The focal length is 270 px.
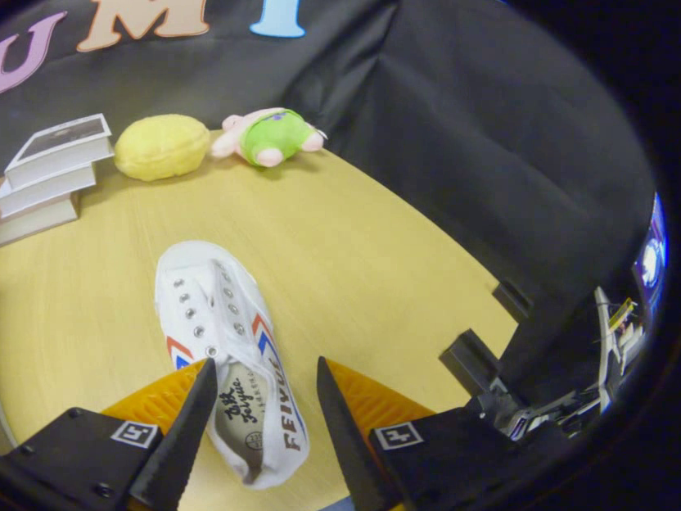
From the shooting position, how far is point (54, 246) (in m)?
0.195

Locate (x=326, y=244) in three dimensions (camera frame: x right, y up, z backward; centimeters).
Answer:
(-1.6, 1.5, -32.8)

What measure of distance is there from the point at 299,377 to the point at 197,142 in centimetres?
40.8

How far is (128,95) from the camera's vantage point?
0.423 metres

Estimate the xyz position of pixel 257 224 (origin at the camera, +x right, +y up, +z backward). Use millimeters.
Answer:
(-103, 45, -325)

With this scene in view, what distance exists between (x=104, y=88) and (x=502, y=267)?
1.341 metres

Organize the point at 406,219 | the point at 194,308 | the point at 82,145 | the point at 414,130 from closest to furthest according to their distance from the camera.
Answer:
1. the point at 194,308
2. the point at 82,145
3. the point at 406,219
4. the point at 414,130

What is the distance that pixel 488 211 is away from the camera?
78.2 cm

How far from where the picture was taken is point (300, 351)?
0.716 feet

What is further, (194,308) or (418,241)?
(418,241)

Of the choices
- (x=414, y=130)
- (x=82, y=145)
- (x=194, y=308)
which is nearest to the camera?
(x=194, y=308)

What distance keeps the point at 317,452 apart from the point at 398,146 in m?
1.017

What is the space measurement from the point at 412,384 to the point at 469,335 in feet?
0.275

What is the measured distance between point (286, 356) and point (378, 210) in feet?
0.949

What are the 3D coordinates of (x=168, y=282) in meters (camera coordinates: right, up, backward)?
(-0.131, -0.024, -0.175)

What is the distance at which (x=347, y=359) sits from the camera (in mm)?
225

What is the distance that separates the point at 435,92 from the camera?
2.374ft

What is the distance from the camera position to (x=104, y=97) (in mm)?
372

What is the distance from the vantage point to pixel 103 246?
0.746 feet

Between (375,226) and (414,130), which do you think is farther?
(414,130)

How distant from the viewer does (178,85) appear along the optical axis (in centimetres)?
50.2

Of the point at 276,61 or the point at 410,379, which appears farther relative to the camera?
the point at 276,61

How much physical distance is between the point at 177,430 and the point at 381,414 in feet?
0.249
